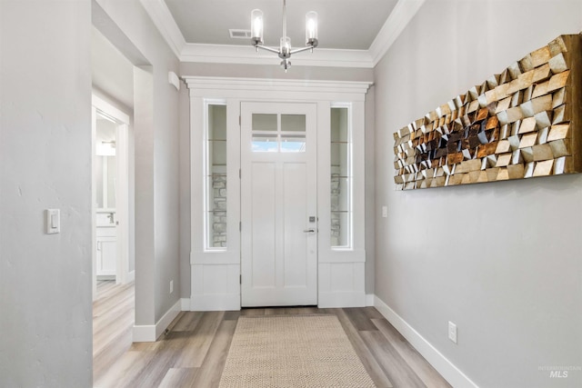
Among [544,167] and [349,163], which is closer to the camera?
[544,167]

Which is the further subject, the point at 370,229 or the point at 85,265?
the point at 370,229

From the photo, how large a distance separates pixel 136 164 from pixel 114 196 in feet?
9.56

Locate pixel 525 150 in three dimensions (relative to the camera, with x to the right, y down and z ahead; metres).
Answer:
(1.02, -0.19, 1.31)

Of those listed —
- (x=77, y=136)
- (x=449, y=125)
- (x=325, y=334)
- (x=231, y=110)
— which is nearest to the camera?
(x=77, y=136)

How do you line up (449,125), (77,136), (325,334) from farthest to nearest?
(325,334) → (449,125) → (77,136)

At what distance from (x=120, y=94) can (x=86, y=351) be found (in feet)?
11.2

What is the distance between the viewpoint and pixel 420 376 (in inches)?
80.2

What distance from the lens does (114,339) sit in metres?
2.62

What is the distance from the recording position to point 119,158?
14.0 ft

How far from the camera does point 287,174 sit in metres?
3.37

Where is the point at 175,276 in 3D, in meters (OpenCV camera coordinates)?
(-1.20, 0.86, 3.13)

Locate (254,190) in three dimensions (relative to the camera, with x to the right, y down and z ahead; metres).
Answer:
(-0.41, -0.04, 3.34)

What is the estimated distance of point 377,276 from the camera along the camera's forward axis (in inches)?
131

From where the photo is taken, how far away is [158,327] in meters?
2.65

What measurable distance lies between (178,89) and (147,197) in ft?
4.36

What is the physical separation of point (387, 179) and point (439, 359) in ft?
5.30

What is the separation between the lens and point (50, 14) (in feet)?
4.39

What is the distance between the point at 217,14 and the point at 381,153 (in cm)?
207

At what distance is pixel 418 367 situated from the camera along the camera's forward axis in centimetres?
215

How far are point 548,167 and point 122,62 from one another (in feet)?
12.0

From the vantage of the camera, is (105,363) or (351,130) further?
(351,130)

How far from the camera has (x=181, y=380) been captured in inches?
79.5
